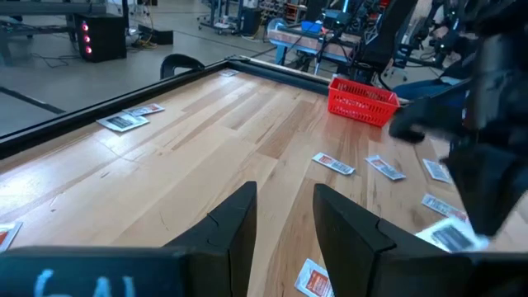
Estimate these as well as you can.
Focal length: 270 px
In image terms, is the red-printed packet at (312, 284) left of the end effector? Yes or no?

no

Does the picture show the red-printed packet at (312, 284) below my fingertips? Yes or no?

yes

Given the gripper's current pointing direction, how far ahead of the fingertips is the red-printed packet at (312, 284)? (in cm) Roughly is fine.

9

